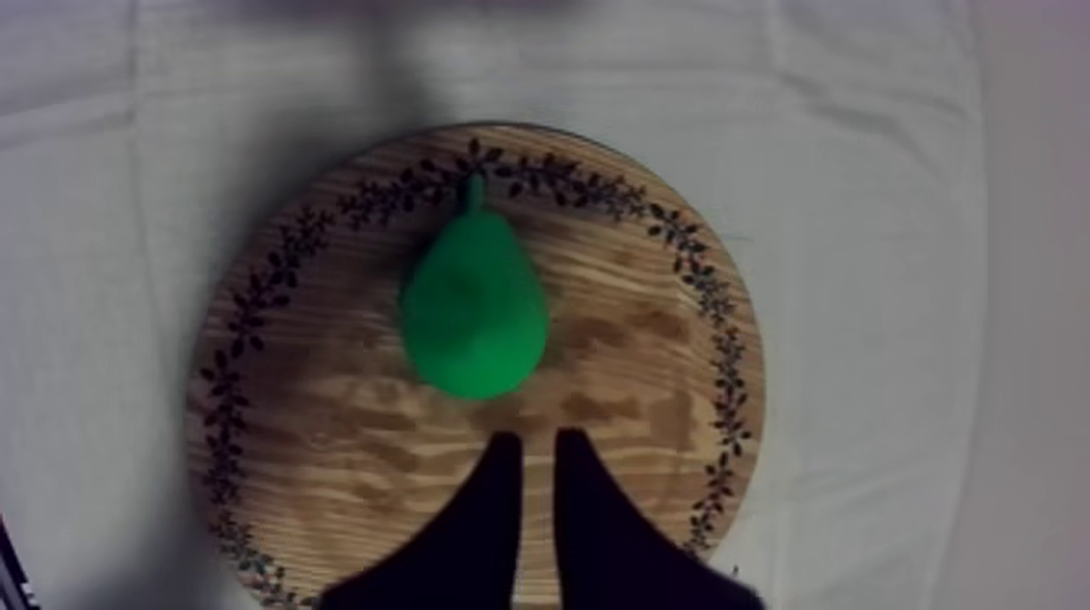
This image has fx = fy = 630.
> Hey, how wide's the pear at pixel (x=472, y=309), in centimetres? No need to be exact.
6 centimetres.
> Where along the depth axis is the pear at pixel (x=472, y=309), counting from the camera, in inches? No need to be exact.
9 inches.
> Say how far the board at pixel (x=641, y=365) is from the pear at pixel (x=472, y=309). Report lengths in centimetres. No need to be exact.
12 centimetres.
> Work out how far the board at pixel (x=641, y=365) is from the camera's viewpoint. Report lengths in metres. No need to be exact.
0.33 metres.
